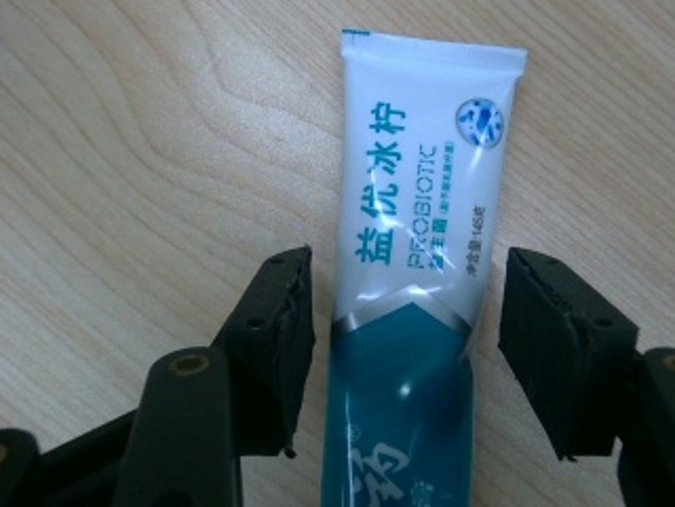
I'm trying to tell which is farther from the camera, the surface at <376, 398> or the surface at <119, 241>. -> the surface at <119, 241>
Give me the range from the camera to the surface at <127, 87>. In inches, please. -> about 5.0in
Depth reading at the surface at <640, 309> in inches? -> about 4.4in
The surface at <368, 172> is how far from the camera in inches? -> about 4.1in
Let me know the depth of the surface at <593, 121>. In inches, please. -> about 4.6in
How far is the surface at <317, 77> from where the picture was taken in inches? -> about 4.8in
